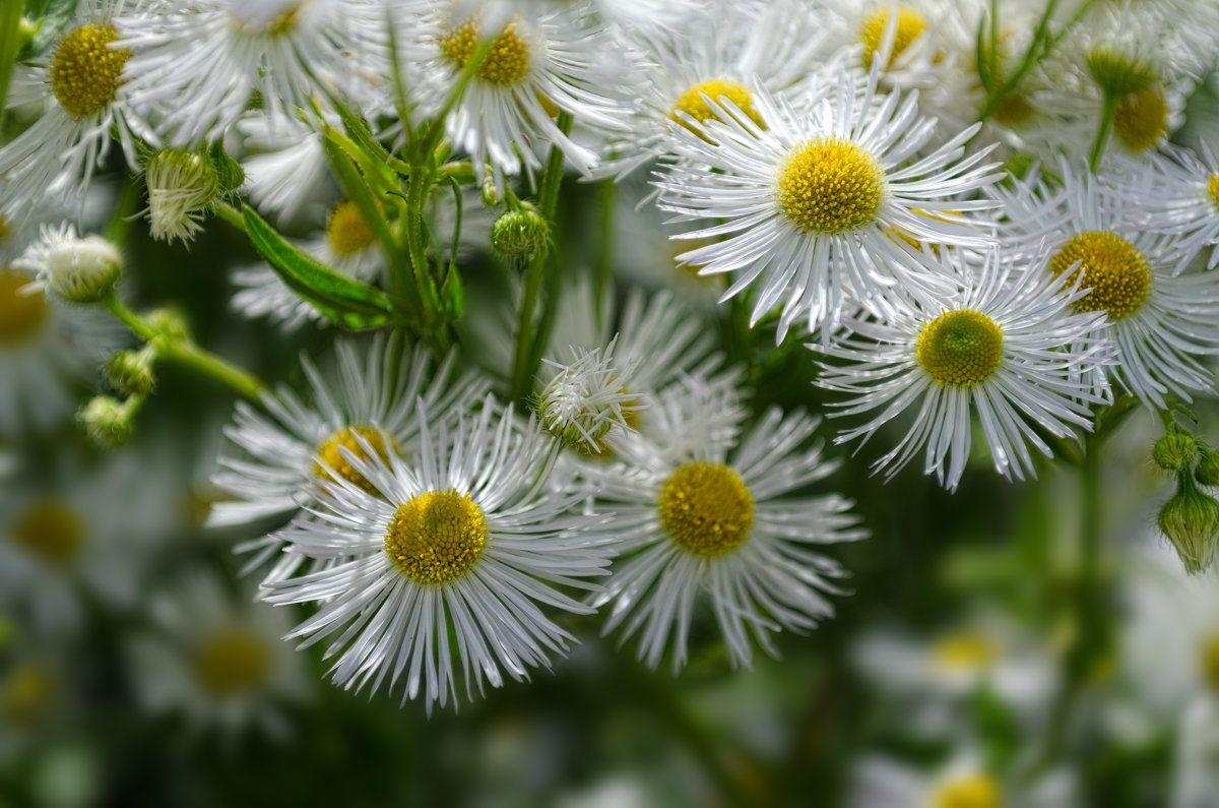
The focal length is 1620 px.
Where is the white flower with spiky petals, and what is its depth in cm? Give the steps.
Location: (446, 559)
Edge pixels: (291, 635), (580, 488)
Apparent size = sqrt((580 - 291)**2 + (635 - 488)**2) = 324 px
Real size ~ 2.0 cm
Distance = focal length * real size / apparent size = 1620 * 2.0 / 324 = 10.0 cm
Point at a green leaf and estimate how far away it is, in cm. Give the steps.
Location: (318, 281)
Edge pixels: (242, 216), (384, 325)
Apparent size = sqrt((384 - 242)**2 + (325 - 216)**2) = 179 px
Real size ~ 1.1 cm
Distance = focal length * real size / apparent size = 1620 * 1.1 / 179 = 10.0 cm
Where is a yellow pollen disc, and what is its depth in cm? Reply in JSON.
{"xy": [830, 186], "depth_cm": 9.9}
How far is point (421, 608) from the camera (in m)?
0.098
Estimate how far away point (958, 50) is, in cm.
11.3
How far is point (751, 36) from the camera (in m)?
0.113
